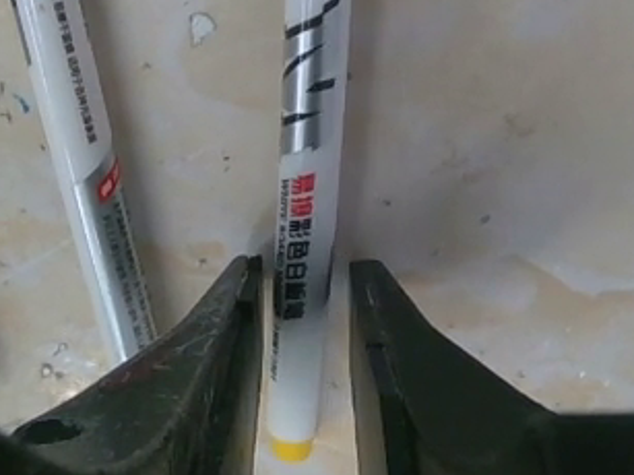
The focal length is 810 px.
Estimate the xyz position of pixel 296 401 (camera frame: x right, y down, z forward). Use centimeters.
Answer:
(-0.4, 3.1, 16.0)

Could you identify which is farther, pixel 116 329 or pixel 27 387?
pixel 27 387

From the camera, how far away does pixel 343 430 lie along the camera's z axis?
178 millimetres

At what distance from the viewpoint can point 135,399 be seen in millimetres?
83

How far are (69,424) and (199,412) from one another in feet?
0.042

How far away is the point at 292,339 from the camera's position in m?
0.151

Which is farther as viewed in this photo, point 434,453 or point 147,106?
point 147,106

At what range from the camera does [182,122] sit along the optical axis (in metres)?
0.138

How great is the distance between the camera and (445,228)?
0.148m

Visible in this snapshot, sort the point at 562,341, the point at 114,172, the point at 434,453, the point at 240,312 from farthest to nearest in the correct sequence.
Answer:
1. the point at 562,341
2. the point at 114,172
3. the point at 240,312
4. the point at 434,453

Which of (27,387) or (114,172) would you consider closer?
(114,172)

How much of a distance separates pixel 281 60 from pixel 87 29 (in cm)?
3.2

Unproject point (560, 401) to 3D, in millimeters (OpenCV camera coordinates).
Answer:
(51, 34, 171)

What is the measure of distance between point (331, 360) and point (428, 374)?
7.7cm

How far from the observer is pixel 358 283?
0.133 meters

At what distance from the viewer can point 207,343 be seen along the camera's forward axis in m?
0.100

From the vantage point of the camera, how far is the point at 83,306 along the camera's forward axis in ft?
0.531

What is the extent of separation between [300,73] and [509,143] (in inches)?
1.55

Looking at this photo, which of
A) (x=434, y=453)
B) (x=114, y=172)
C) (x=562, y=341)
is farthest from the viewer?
(x=562, y=341)

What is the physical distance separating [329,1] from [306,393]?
0.077 meters

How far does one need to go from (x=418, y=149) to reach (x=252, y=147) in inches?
1.13

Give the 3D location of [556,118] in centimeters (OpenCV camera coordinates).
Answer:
(4.0, -2.0, 13.5)

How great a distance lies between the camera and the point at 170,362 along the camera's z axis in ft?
0.308
